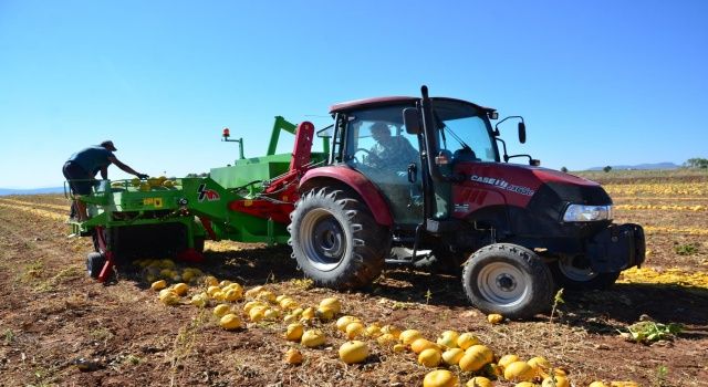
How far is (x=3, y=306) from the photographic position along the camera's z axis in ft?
18.7

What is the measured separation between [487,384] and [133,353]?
8.56ft

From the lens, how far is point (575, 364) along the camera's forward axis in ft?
11.7

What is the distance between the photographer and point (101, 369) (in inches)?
145

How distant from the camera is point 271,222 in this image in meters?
7.54

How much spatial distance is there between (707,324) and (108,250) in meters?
7.01

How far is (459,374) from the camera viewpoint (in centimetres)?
326

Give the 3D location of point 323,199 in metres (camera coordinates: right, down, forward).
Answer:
(-0.35, 0.07, 6.03)

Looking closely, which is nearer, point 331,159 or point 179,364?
point 179,364

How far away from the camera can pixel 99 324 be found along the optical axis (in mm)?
4820

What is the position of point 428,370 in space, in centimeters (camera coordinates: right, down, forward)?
(49, 116, 342)

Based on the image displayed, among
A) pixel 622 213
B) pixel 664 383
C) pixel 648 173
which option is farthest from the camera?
pixel 648 173

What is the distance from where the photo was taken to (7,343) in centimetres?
432

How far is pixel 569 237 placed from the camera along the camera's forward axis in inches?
192

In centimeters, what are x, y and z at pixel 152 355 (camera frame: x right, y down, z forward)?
(-151, 121, 393)

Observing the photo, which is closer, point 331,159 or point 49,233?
point 331,159

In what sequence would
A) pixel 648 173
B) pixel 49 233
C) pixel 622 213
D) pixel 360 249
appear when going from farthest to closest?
pixel 648 173
pixel 622 213
pixel 49 233
pixel 360 249

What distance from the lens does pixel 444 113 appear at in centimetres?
575

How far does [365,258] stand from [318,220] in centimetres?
97

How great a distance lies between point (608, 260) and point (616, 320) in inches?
21.0

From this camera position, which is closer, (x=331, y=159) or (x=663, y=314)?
(x=663, y=314)

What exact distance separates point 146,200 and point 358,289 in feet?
10.6

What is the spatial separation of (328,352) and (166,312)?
218 centimetres
